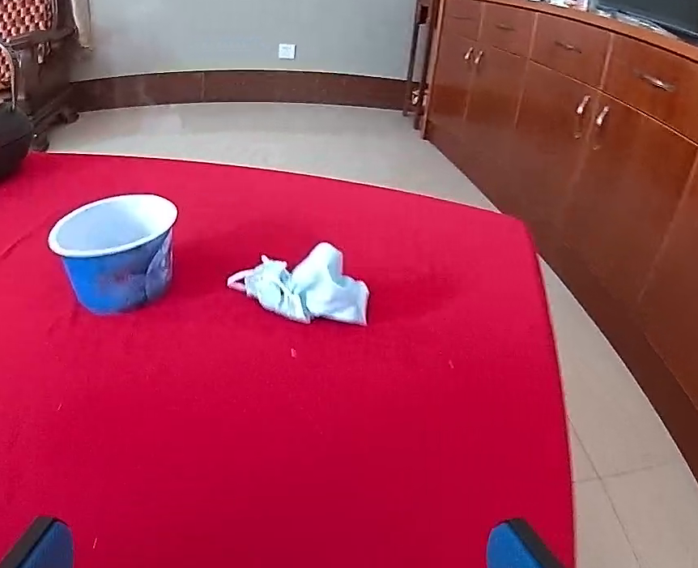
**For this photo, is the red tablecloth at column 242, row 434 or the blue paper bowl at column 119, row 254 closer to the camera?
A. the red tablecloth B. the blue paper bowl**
A

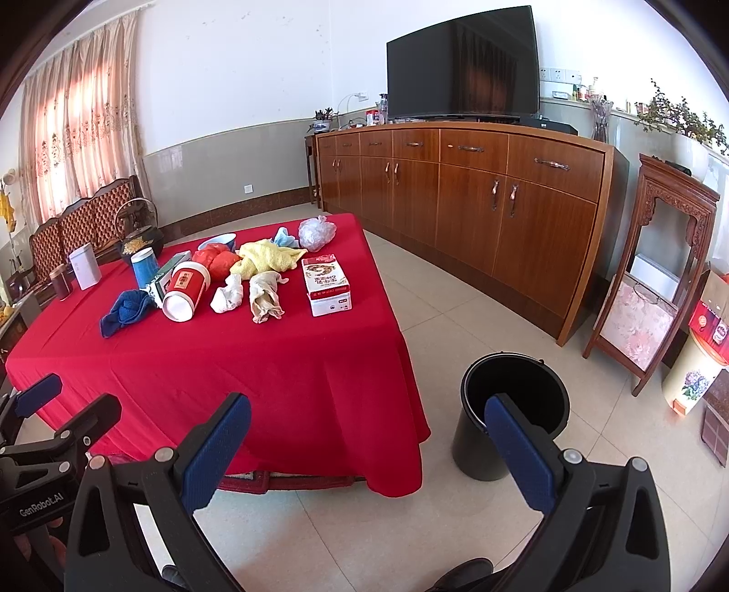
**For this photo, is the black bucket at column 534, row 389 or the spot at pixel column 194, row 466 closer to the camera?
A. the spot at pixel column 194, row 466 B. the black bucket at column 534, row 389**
A

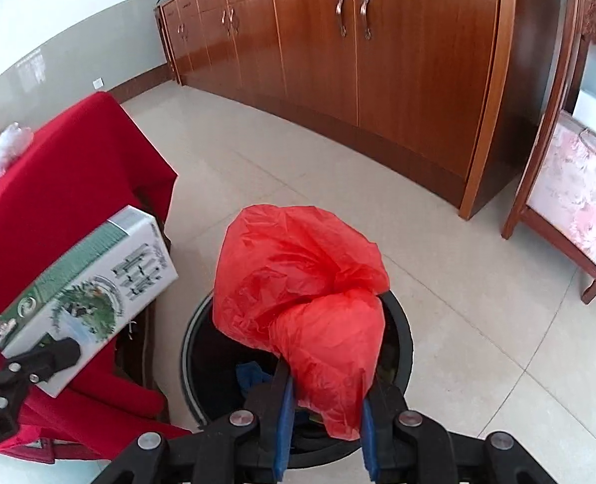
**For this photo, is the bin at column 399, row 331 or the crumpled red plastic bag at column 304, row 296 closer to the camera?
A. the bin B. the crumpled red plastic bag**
B

